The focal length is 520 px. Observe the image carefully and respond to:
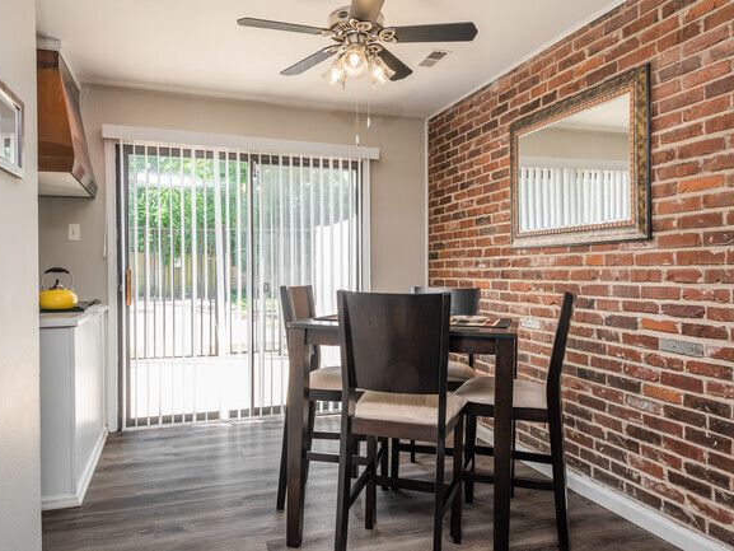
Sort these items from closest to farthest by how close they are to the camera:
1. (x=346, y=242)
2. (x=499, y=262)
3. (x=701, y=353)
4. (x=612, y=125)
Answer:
1. (x=701, y=353)
2. (x=612, y=125)
3. (x=499, y=262)
4. (x=346, y=242)

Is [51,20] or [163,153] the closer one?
[51,20]

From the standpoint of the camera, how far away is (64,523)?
242cm

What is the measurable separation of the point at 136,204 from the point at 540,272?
112 inches

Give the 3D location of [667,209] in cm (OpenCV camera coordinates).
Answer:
(134, -29, 231)

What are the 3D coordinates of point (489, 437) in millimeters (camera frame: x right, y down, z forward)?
(869, 1148, 3694)

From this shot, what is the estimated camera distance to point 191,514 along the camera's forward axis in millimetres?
2500

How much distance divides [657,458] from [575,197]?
54.4 inches

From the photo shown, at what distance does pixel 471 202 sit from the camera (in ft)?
12.9

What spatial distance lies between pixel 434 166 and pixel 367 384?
2.93 meters

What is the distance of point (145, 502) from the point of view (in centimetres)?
264

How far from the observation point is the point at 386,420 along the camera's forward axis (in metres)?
2.04

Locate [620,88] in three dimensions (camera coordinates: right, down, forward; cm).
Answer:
(125, -92, 256)

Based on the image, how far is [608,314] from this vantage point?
2.63 metres

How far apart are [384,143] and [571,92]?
191cm

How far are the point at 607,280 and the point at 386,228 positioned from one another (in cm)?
223

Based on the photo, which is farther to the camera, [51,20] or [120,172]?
[120,172]

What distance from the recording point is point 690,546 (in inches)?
84.4

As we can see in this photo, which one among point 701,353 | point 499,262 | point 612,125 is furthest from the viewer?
point 499,262

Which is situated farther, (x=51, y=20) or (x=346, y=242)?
(x=346, y=242)

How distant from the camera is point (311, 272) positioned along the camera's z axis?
4.28 meters

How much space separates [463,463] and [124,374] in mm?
2575

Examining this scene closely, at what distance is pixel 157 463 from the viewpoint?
3.16 metres
